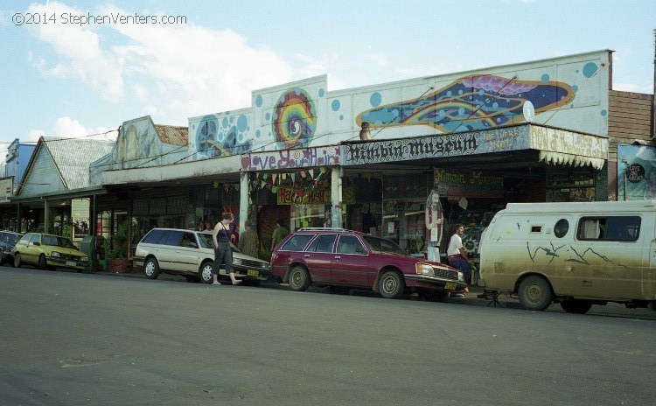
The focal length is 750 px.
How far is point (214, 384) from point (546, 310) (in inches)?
375

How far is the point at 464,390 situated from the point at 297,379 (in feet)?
5.05

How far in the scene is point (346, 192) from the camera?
24391 mm

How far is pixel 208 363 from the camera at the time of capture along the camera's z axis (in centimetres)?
777

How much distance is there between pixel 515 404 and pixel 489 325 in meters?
4.88

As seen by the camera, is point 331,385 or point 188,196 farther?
point 188,196

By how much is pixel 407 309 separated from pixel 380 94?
1112 cm

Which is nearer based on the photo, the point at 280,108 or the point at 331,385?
the point at 331,385

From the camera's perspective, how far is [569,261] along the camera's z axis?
1362cm

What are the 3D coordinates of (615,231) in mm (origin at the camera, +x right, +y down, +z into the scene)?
(5075, 502, 13289)

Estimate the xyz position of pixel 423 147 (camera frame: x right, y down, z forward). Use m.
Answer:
(2.39, -1.38, 18.75)

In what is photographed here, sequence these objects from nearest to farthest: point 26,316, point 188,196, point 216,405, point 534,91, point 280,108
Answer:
point 216,405, point 26,316, point 534,91, point 280,108, point 188,196

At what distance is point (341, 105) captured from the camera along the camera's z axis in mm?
23984

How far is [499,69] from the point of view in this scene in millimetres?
20219

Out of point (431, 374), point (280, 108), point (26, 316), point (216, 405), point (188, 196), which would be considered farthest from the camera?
point (188, 196)

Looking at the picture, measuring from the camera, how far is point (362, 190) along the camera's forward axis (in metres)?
24.3

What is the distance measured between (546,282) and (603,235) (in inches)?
54.3

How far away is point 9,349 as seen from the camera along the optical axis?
27.7 feet

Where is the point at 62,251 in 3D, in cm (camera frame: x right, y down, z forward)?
(-1005, 184, 2848)

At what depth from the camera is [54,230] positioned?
42.2 meters

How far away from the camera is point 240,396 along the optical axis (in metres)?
6.38

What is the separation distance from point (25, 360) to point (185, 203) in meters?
23.7
